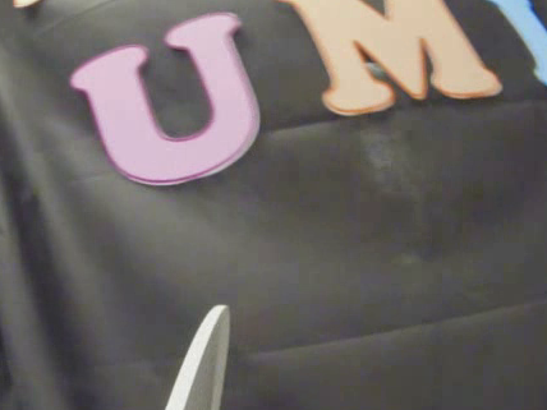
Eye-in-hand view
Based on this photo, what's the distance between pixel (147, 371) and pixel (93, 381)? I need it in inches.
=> Roughly 3.7 in in a straight line.
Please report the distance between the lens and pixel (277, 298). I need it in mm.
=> About 557 mm from the camera.
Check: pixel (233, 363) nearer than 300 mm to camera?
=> Nope
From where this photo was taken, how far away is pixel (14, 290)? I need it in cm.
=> It's 53.7 cm away.
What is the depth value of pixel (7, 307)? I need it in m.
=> It's 0.527 m away.
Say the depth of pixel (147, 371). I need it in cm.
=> Around 53.8 cm.
